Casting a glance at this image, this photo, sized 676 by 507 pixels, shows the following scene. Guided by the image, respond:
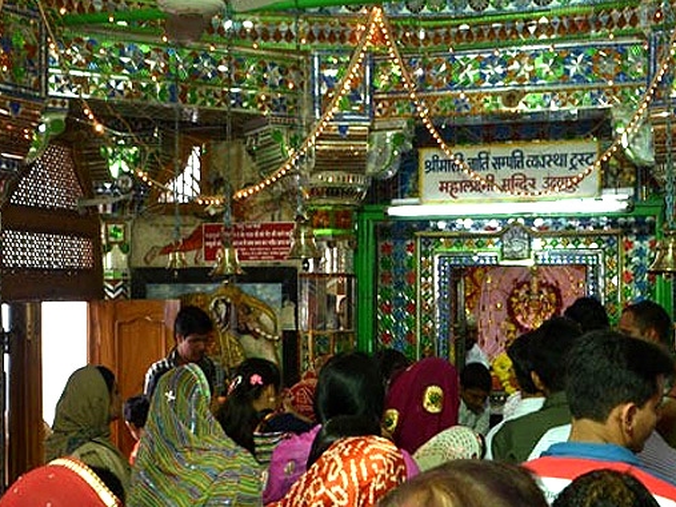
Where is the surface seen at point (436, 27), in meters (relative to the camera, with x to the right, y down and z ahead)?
(0.68, -1.56, 8.18)

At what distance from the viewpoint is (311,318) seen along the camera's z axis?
29.2 ft

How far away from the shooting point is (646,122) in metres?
7.90

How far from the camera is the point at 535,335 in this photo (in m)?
3.81

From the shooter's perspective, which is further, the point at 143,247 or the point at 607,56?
the point at 143,247

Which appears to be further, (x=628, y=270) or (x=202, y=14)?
(x=628, y=270)

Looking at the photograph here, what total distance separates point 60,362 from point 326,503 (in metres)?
6.55

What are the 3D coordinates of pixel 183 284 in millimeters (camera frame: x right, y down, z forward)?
(-1263, 256, 9668)

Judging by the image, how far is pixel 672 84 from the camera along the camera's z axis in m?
7.54

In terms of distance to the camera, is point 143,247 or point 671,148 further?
point 143,247

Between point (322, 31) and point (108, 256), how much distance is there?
2.75m

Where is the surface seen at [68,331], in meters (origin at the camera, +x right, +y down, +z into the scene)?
(-2.09, 0.60, 9.17)

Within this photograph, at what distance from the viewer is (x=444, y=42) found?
816cm

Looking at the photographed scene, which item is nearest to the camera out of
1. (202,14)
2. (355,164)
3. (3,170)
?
(202,14)

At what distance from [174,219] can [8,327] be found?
2248 millimetres

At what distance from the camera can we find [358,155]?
8320 millimetres

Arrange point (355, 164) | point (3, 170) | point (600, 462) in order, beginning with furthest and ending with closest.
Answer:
1. point (355, 164)
2. point (3, 170)
3. point (600, 462)

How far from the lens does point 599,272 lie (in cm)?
906

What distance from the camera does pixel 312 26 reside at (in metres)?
8.12

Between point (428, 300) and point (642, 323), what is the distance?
4.84m

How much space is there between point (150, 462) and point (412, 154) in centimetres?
621

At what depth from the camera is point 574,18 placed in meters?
7.87

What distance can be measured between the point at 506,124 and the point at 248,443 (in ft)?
16.7
